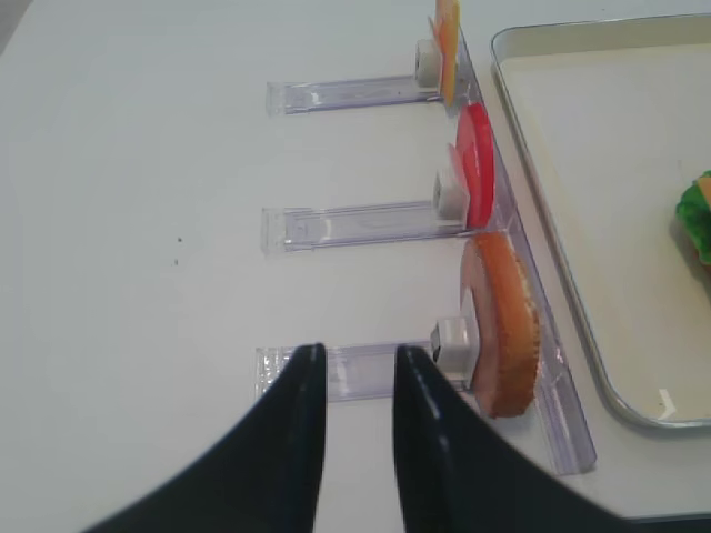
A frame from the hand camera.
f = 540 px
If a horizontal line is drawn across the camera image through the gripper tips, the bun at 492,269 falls above it.
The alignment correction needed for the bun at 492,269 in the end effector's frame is 6.6 cm right and 3.9 cm down.
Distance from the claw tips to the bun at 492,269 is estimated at 15.8 cm.
